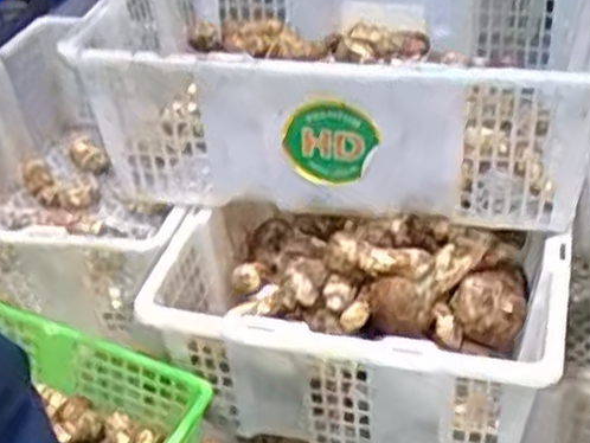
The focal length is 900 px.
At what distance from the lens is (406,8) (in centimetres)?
93.3

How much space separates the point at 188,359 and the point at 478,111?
0.32 m

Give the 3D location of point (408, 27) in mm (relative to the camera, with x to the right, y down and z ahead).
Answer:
(120, -206, 942)

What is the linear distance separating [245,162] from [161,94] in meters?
0.09

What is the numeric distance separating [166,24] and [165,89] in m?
0.20

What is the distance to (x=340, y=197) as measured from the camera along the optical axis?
0.78 m

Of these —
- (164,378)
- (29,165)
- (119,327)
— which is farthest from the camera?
(29,165)

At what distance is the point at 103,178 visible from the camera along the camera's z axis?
1.12 m

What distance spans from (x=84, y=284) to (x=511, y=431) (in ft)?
1.33

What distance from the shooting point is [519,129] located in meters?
0.71

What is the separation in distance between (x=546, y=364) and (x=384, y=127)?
0.733 feet

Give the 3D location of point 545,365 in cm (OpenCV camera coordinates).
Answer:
(18.6, 10.7, 66.0)

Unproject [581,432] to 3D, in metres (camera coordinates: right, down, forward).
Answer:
(0.283, 0.209, 0.878)

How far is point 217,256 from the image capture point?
85.5cm

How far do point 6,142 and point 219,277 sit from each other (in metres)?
0.39

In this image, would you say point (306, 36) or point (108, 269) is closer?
point (108, 269)

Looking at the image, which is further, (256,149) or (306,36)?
(306,36)

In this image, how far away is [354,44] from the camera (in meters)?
0.95

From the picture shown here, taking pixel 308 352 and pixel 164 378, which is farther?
pixel 164 378

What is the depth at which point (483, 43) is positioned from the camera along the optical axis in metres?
0.97

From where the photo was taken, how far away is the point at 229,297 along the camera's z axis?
86.9 centimetres

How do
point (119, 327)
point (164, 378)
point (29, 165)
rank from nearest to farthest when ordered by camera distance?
1. point (164, 378)
2. point (119, 327)
3. point (29, 165)

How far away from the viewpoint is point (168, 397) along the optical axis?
0.78 metres
